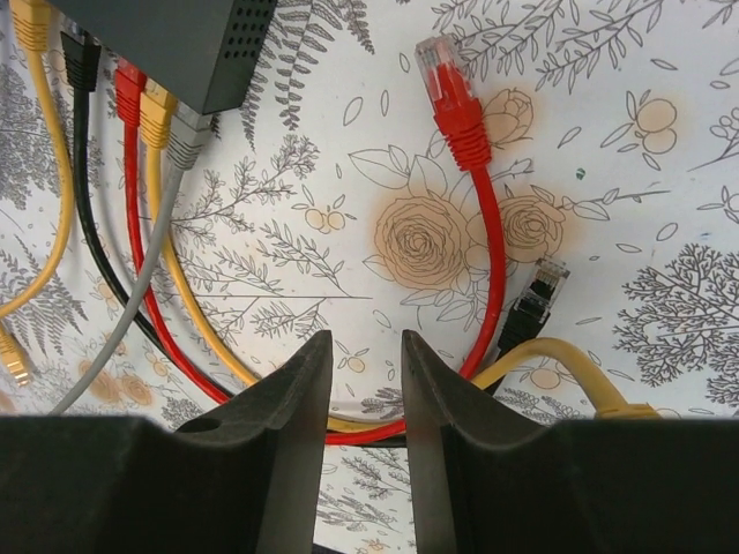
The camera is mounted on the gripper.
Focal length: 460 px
fingertip-to-red plug located at (x=457, y=109) distance (mm) = 80
